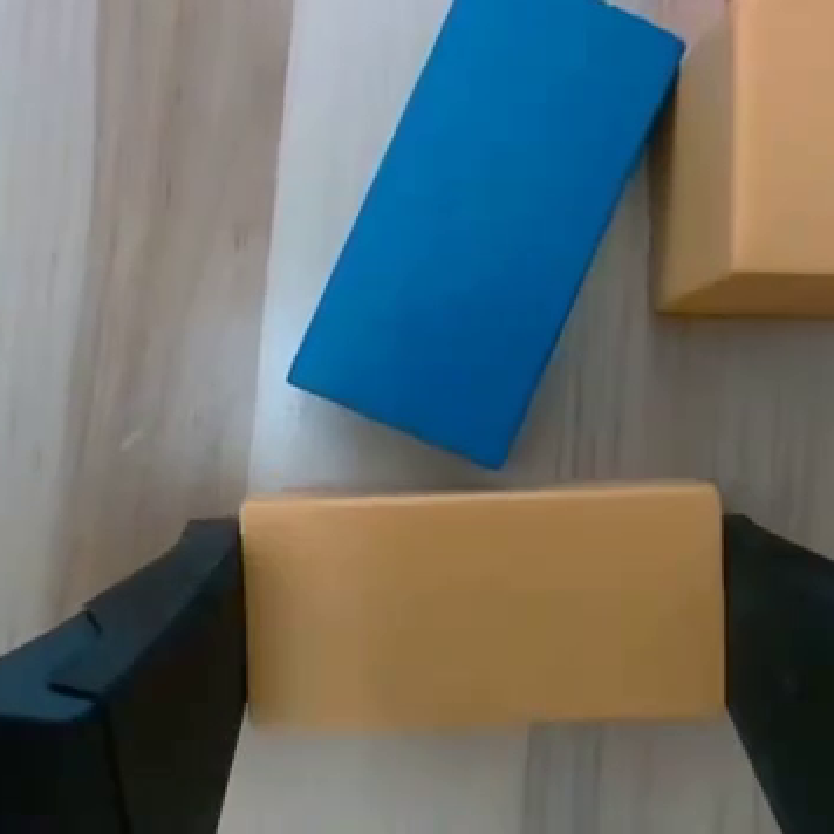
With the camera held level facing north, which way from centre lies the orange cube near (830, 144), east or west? East.
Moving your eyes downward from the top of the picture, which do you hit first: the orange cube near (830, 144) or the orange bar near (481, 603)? The orange cube.
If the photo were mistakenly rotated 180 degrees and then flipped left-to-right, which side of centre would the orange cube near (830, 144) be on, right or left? Right.
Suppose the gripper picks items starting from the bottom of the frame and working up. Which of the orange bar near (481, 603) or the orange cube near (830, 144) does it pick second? The orange cube.
